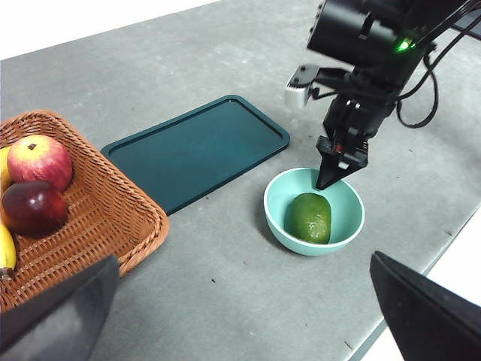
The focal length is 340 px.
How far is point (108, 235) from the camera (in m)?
0.418
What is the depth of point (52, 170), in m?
0.414
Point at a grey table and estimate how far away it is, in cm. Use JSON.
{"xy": [226, 301], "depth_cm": 38.1}
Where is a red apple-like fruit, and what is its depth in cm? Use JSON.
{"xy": [40, 161], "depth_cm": 40.7}
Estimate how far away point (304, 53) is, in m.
0.767
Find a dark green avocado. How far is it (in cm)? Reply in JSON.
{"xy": [310, 216], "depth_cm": 40.9}
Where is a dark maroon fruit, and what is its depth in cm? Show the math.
Location: (32, 208)
Opposite edges: (31, 181), (38, 237)
Span in the image = sqrt((38 - 31)^2 + (237 - 181)^2) = 56 px
Physical span: about 6.5 cm
Distance from the camera = focal length * physical span / span in the image = 340 * 6.5 / 56 = 39.5 cm
